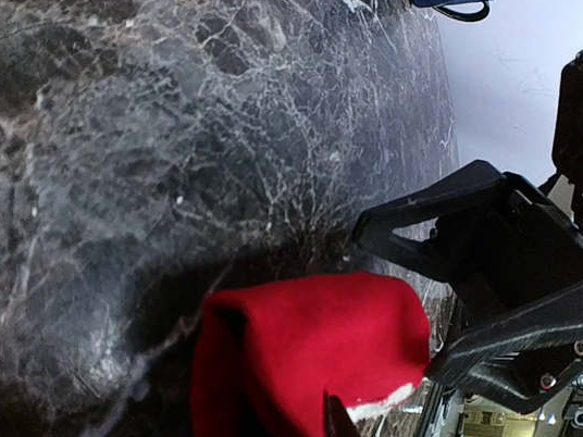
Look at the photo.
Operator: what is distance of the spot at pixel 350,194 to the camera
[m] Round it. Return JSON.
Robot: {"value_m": 0.15}
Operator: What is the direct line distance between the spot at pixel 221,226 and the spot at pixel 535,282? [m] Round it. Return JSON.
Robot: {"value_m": 0.14}
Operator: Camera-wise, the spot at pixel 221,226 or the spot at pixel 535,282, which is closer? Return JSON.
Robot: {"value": "spot at pixel 221,226"}
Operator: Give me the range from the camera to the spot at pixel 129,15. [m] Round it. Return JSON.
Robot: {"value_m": 0.06}
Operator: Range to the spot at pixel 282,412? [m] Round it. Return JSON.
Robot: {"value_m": 0.07}
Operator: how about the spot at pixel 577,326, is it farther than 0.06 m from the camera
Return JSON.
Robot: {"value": true}
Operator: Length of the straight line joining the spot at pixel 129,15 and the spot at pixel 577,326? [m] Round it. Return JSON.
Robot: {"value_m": 0.15}
